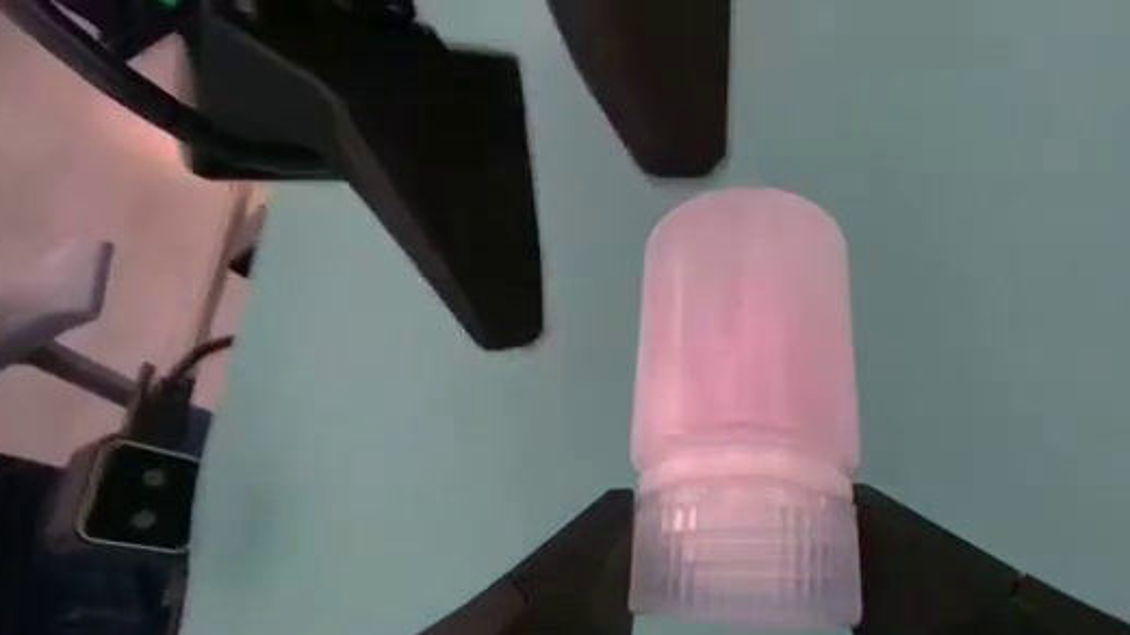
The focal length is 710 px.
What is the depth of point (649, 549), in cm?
9.1
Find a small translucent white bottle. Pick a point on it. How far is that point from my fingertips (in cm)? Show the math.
Where the fingertips would meet: pixel (732, 511), depth ≈ 10.9 cm
Small translucent white bottle: pixel (745, 408), depth ≈ 9.1 cm
Ahead = object depth - fingertip depth = 9.1 - 10.9 = -1.8 cm
Right of the fingertips ≈ 0.0 cm
Down from the fingertips ≈ -1.6 cm
Total distance = sqrt(ahead^2 + right^2 + down^2) = sqrt((-1.8)^2 + 0.0^2 + (-1.6)^2) = 2.4 cm
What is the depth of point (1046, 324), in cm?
18.3
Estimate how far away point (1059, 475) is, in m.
0.169
